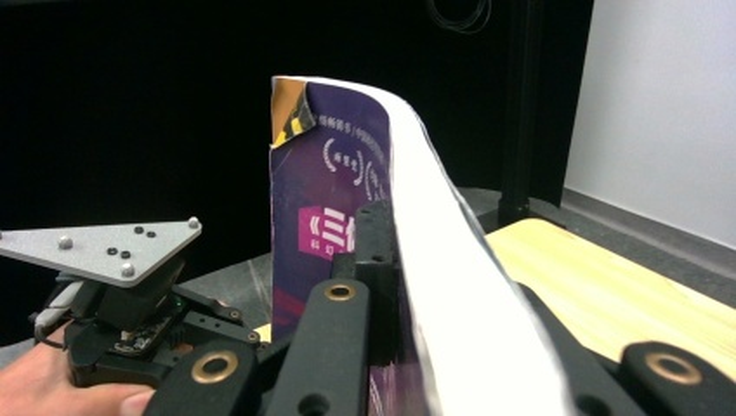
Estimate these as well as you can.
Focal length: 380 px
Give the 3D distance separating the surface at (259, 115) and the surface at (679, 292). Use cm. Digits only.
109.8

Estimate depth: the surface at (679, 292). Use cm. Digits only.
39.3

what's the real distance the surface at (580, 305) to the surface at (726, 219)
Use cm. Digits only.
124.0

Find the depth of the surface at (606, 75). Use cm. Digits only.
138.7

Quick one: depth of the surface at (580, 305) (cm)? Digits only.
39.4

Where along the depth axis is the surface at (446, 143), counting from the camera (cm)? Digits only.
155.8

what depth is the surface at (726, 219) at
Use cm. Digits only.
120.7

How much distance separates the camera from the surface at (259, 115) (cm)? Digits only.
118.1

